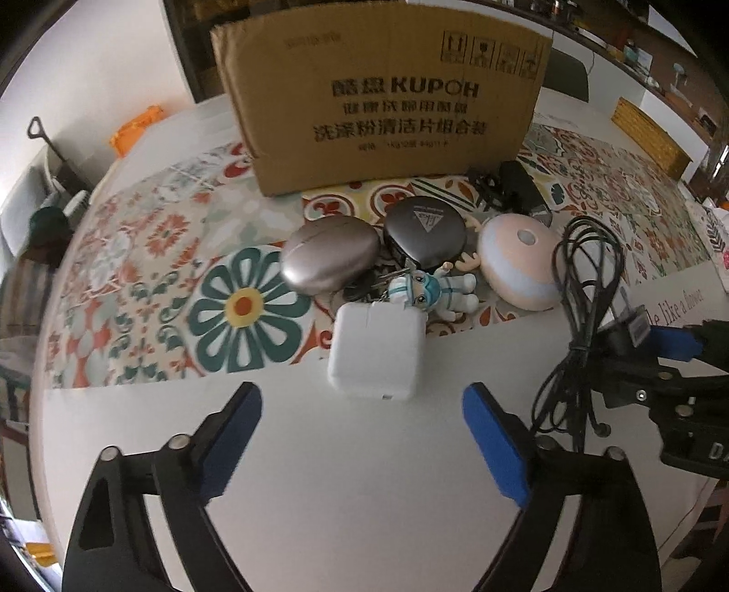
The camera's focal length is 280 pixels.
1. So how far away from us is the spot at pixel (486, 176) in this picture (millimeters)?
204 millimetres
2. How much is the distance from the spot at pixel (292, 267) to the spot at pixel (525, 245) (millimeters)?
138 millimetres
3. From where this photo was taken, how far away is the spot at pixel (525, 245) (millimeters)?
144 millimetres
